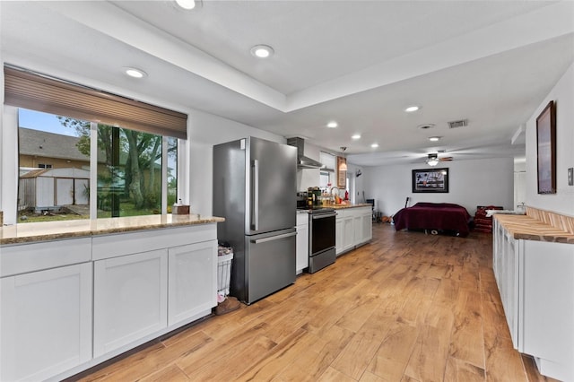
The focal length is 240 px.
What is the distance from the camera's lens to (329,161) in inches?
231

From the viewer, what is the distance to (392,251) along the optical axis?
15.5 feet

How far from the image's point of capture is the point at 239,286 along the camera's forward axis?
259cm

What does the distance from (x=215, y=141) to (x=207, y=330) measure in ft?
6.96

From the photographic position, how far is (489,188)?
768 cm

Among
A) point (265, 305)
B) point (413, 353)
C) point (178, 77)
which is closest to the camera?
point (413, 353)

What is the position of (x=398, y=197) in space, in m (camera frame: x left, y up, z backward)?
(-4.16, -0.25, -9.09)

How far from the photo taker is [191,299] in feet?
6.81

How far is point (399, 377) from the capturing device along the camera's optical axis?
60.4 inches

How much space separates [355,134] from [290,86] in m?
1.93

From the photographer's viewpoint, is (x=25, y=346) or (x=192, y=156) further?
(x=192, y=156)

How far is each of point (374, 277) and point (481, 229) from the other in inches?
227

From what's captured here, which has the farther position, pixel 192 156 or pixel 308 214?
pixel 308 214

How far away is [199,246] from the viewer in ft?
7.00

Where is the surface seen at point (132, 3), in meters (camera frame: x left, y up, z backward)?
(0.96, 1.16, -1.51)

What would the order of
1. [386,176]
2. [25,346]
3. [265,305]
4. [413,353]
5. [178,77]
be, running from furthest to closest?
[386,176]
[265,305]
[178,77]
[413,353]
[25,346]

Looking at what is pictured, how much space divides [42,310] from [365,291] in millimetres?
2758

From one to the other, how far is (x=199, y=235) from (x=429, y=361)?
77.2 inches

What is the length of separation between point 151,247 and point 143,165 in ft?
3.98

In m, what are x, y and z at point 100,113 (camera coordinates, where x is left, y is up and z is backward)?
(1.67, 0.69, -2.19)

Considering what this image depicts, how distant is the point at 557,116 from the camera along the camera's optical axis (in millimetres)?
2176

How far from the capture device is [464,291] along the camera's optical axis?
111 inches

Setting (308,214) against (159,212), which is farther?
(308,214)
